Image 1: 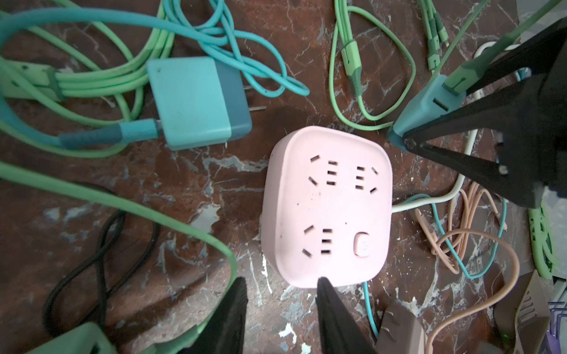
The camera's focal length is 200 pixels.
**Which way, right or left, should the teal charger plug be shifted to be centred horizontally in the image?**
right

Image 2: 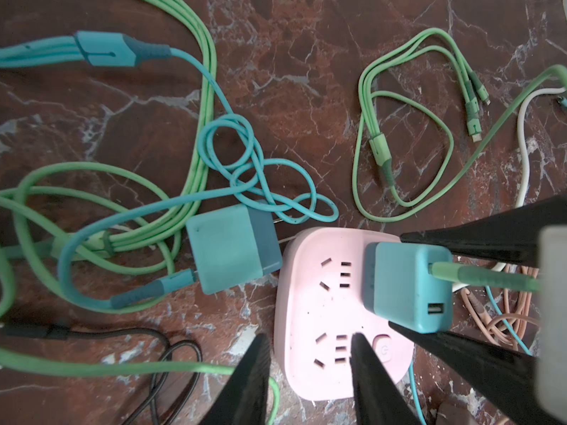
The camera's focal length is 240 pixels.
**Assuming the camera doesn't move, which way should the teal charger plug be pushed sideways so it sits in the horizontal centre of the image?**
left

